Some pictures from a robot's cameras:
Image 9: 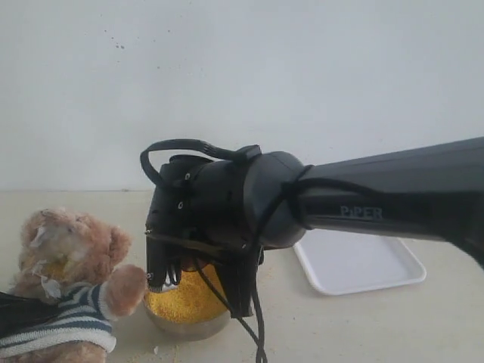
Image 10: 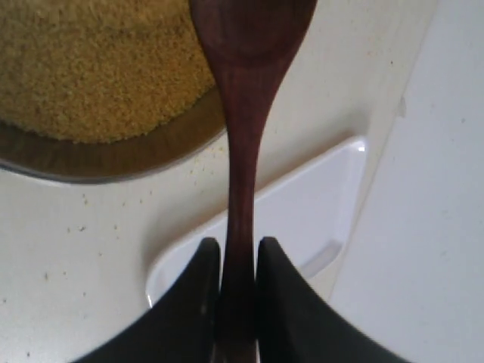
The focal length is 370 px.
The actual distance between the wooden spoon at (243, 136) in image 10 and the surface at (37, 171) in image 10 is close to 0.068 metres.
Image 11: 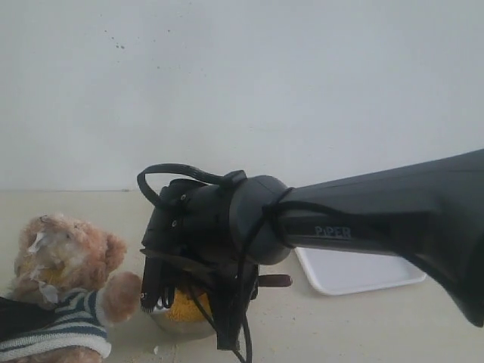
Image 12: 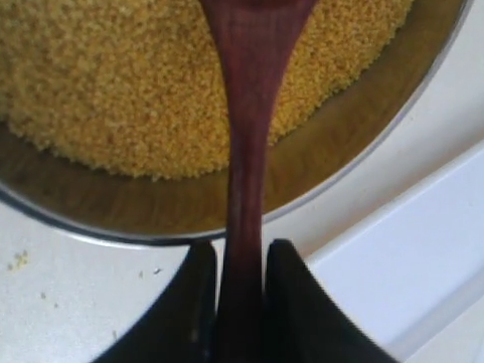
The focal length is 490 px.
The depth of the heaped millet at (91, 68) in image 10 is 0.138 metres.
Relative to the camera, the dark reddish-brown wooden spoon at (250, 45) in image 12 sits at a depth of 0.100 metres.
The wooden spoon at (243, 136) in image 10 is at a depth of 0.101 metres.
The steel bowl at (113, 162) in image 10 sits 0.144 metres from the camera.
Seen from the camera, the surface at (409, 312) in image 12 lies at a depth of 0.412 metres.
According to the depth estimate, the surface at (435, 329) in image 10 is 0.458 metres from the camera.
